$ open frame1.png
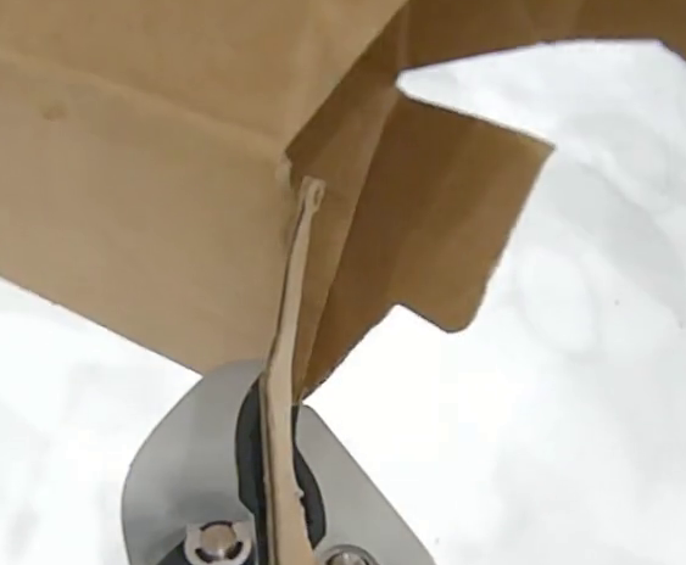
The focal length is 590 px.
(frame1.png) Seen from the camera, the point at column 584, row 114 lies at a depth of 18.4 inches.
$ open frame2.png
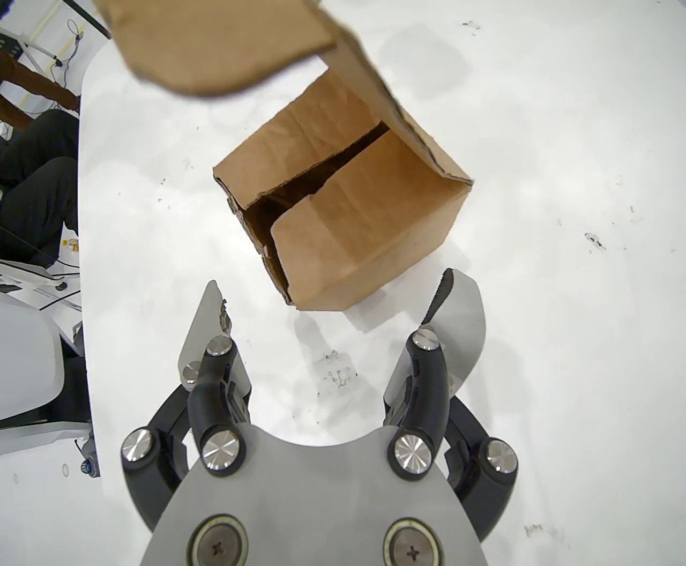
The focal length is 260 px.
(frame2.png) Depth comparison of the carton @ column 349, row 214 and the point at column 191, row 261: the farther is the point at column 191, row 261.
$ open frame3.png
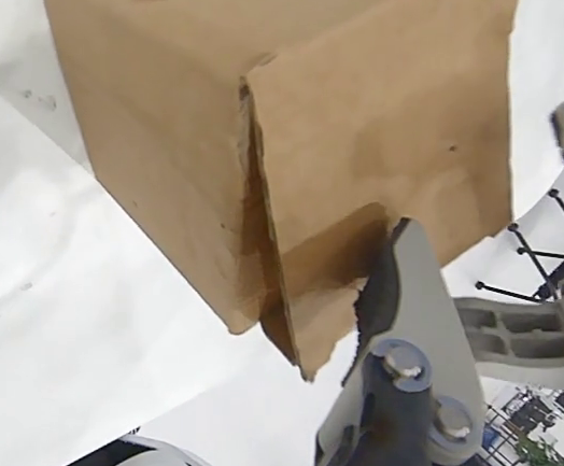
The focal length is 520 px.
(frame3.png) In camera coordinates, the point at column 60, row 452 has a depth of 11.1 inches.
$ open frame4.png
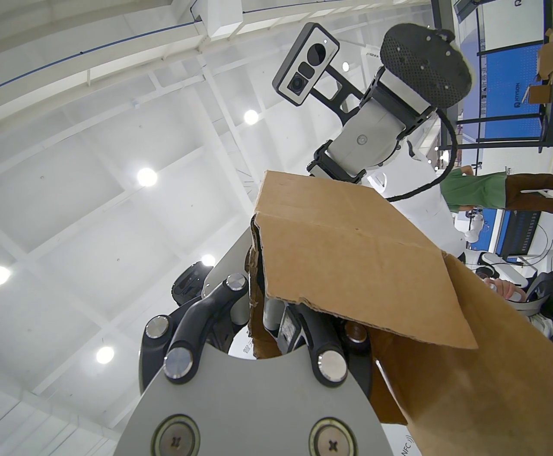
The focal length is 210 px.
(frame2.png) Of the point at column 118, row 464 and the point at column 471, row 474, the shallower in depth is the point at column 471, row 474.
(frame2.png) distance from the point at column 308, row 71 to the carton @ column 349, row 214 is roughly 7.7 inches
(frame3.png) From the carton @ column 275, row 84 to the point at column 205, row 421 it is 109.8 inches.
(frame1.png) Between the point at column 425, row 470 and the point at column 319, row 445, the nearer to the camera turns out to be the point at column 319, row 445.
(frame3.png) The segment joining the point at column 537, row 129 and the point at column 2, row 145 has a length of 18.7 inches.
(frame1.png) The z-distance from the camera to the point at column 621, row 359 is 15.9 inches.
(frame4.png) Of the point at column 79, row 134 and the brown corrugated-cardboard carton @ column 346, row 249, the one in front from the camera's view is the brown corrugated-cardboard carton @ column 346, row 249.
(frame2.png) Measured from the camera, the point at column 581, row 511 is 4.4 inches away.
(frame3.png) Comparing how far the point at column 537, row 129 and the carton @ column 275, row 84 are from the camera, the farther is the point at column 537, row 129.
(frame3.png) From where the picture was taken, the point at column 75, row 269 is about 7.9 inches away.
